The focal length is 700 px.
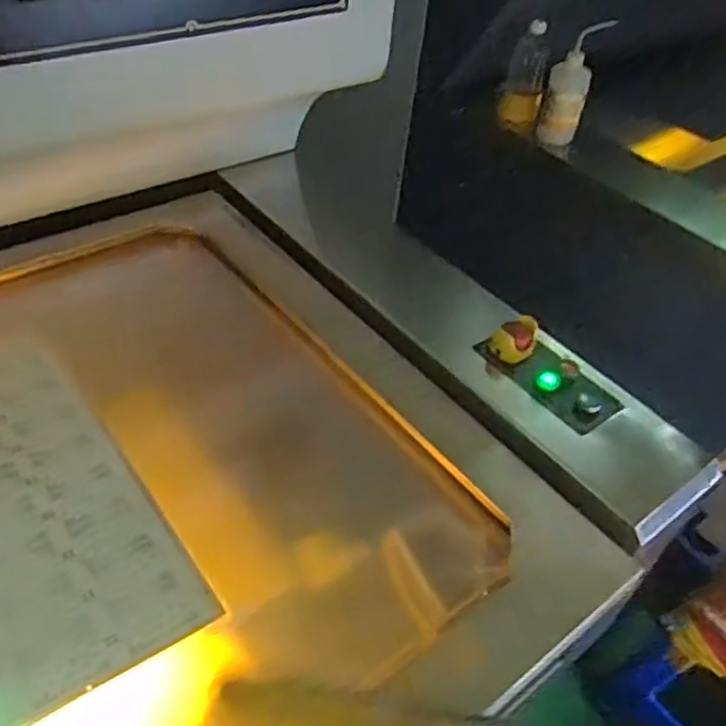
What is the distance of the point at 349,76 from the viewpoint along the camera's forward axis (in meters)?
1.11

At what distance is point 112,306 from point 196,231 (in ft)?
0.58

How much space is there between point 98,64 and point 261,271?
368 millimetres

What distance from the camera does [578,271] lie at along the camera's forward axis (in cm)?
157.4

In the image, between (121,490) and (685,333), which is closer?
(121,490)

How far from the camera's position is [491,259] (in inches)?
67.27

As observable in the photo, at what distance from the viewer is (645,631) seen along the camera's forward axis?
1.49 meters

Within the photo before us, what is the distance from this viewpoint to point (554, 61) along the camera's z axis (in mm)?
1353

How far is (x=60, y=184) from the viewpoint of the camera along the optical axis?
1.09 m

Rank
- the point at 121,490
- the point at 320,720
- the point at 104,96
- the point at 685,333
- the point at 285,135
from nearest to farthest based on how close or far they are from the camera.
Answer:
the point at 320,720, the point at 121,490, the point at 104,96, the point at 285,135, the point at 685,333

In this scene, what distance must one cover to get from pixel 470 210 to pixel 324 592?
101.0 cm

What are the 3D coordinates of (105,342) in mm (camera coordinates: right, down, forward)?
(-387, -31, 1055)

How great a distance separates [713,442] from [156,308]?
3.521ft

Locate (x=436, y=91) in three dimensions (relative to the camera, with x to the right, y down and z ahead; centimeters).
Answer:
(16.6, -61.7, 159.6)

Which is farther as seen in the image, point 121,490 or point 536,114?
point 536,114

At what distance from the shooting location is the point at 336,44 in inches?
42.50

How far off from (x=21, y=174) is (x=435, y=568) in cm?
82.8

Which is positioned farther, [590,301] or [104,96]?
[590,301]

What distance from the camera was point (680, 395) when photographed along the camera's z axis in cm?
140.0

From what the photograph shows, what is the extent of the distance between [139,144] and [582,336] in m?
1.06

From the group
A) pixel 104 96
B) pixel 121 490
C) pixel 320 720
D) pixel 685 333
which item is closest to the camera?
pixel 320 720

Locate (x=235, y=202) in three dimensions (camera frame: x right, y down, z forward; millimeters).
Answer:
(-207, -260, 1137)

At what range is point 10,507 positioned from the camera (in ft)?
2.35
